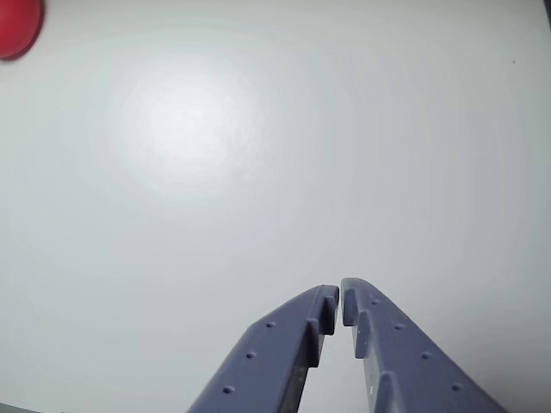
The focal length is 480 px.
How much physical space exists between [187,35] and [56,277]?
0.196 metres

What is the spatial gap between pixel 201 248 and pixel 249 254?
1.23 inches

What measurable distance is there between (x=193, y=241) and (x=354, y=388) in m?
0.143

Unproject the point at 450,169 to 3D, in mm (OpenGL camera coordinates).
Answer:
(94, 23, -303)

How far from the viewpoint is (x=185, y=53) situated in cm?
30.2

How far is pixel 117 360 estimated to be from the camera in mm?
286

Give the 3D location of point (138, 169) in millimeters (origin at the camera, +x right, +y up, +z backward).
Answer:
(-114, 23, -296)

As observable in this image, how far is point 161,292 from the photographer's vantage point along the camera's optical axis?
291mm

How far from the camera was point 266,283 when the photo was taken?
0.294 m

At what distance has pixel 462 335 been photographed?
11.62 inches

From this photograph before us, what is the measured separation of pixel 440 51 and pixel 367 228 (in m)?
0.136

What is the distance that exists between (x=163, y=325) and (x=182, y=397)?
0.052 metres

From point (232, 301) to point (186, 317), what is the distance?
0.033m

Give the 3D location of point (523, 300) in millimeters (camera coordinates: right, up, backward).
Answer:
(151, -69, -298)

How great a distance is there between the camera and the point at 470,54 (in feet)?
1.015

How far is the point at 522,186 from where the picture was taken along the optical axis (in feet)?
0.996

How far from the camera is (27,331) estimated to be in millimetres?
284

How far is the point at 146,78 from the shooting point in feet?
0.985
